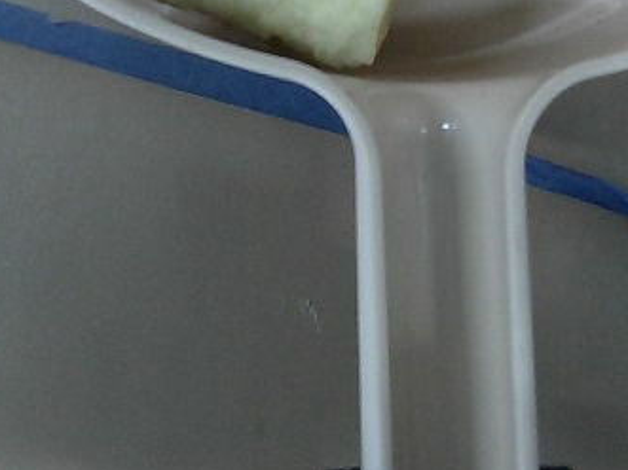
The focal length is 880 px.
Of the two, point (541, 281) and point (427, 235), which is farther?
point (541, 281)

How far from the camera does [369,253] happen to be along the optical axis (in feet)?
0.493

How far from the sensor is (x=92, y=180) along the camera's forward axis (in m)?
0.230

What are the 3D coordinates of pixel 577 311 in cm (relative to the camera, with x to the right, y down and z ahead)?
(6.7, 2.0, 22.1)

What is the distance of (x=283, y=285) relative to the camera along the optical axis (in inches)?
8.91

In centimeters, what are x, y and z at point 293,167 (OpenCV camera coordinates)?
(-0.5, -1.7, 22.6)

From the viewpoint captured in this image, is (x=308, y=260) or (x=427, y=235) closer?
(x=427, y=235)

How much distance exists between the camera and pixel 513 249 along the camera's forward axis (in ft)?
0.487

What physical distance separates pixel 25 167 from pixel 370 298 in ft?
0.396

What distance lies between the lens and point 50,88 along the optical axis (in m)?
0.231

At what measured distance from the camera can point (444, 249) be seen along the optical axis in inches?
6.07

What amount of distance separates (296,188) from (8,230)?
0.245 ft

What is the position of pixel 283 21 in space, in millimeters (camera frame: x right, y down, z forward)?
(-6, -44, 183)

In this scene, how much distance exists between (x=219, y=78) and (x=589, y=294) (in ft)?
0.360

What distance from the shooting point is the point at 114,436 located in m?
0.230

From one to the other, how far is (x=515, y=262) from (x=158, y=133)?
0.372ft

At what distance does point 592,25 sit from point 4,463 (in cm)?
18.2

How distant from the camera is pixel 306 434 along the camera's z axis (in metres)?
0.226

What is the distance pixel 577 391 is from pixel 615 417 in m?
0.012

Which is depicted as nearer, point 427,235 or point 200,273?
point 427,235

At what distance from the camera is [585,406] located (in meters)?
0.221
